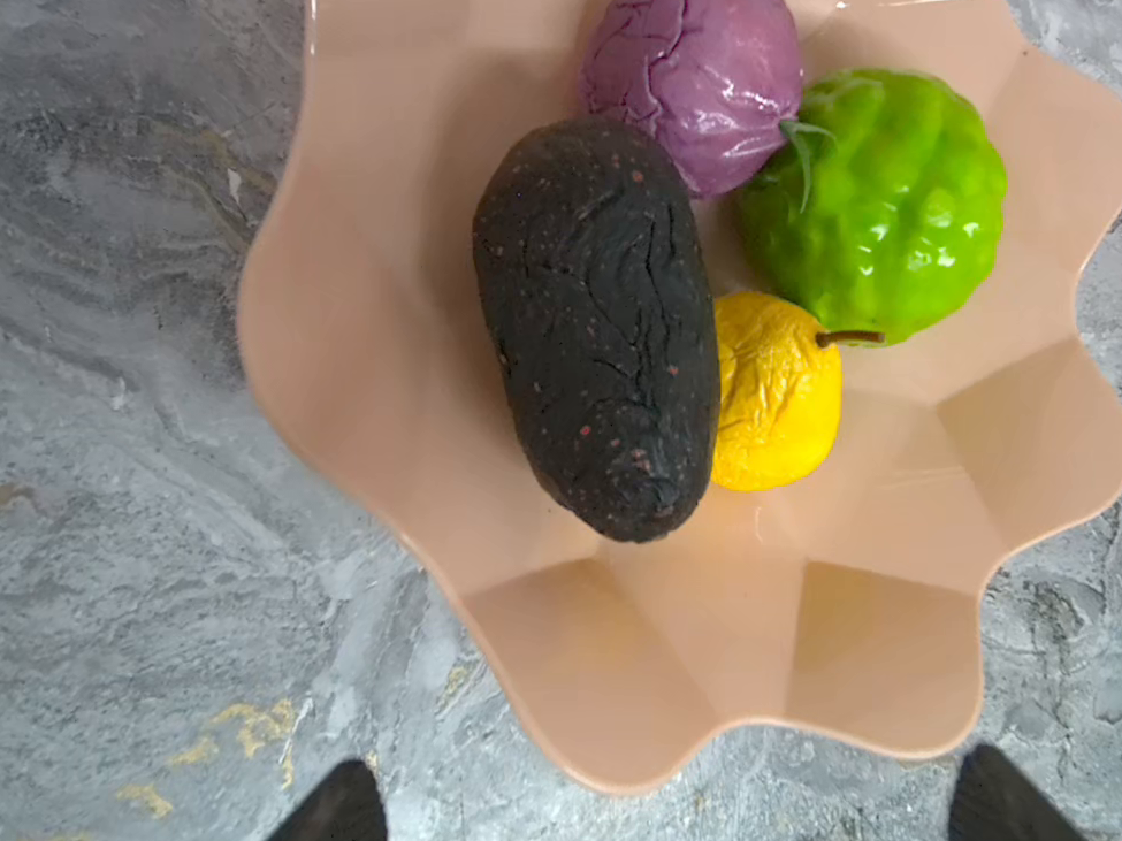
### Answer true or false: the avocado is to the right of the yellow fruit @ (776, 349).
false

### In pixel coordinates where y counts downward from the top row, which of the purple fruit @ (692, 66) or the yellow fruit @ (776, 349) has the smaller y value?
the purple fruit

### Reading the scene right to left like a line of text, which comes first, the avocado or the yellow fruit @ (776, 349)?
the yellow fruit

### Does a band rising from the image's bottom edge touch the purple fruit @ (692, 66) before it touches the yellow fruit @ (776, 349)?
no

